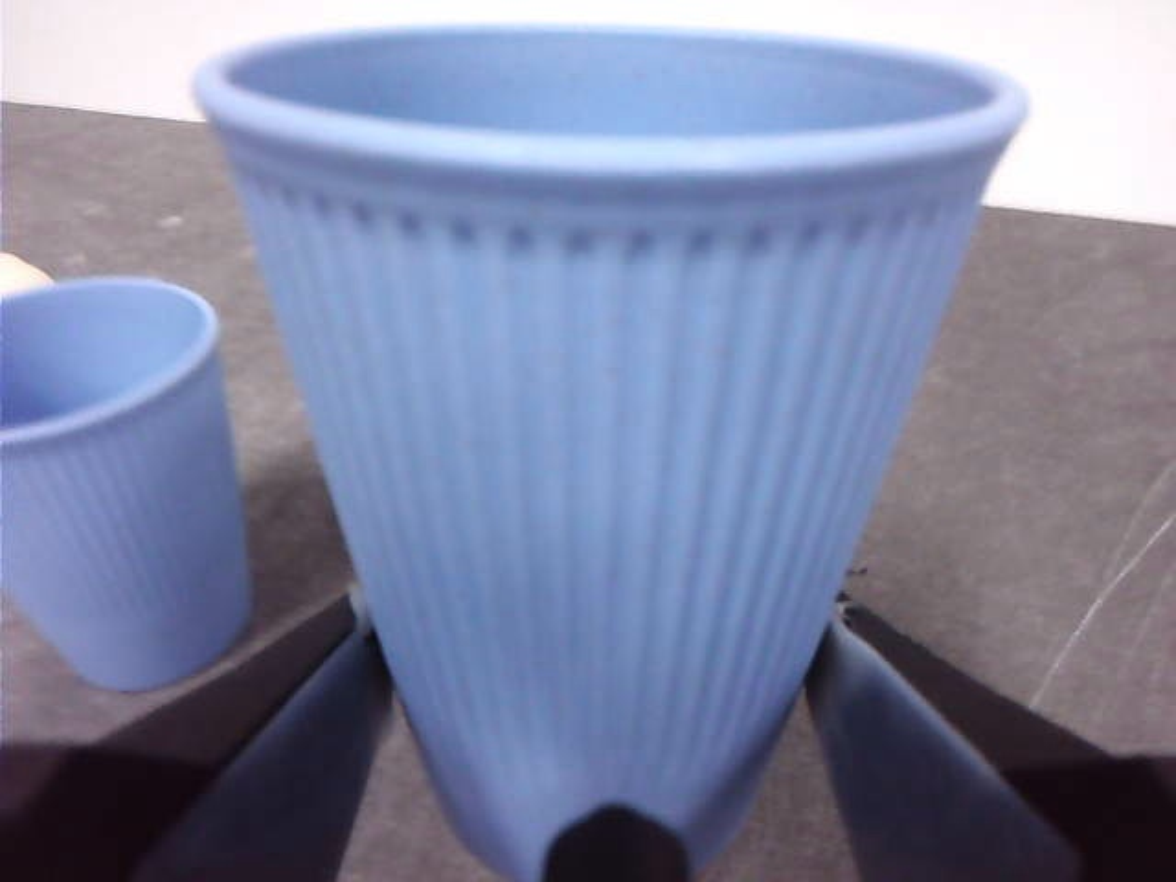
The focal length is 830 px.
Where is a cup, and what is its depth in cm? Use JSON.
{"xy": [124, 528], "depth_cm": 21.6}
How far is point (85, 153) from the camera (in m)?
0.666
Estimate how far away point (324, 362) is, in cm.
6.8
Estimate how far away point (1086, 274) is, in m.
0.508
